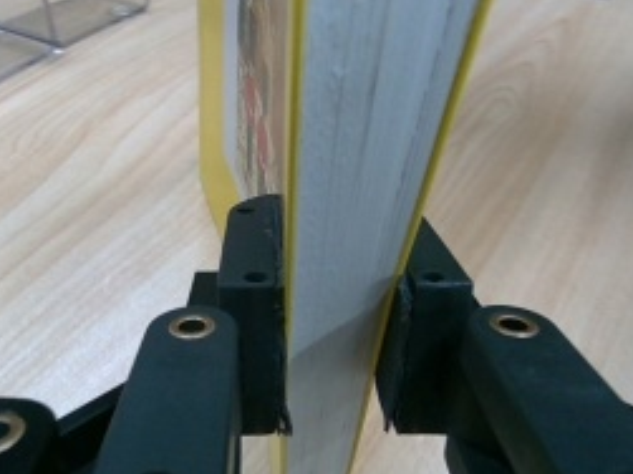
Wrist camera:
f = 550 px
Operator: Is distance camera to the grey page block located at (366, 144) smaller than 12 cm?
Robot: Yep
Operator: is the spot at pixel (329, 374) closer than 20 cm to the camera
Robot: Yep
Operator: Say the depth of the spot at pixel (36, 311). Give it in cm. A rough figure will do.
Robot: 17 cm
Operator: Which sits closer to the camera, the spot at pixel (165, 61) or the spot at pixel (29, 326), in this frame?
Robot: The spot at pixel (29, 326)
